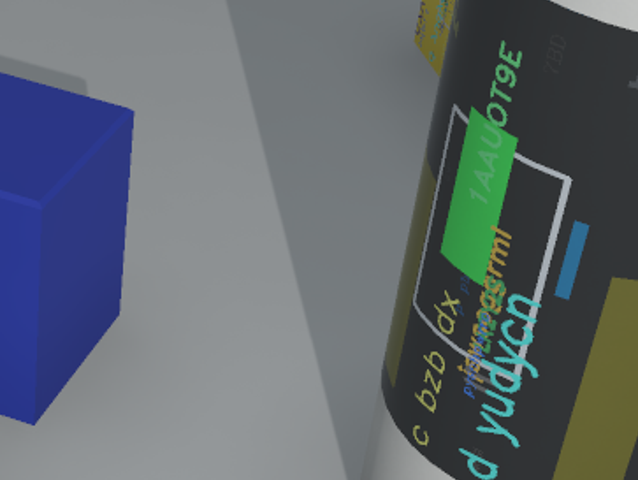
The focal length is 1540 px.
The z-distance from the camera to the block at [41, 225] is 34.9 centimetres.
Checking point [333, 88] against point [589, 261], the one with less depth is point [589, 261].
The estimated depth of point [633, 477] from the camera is 32.0 centimetres.
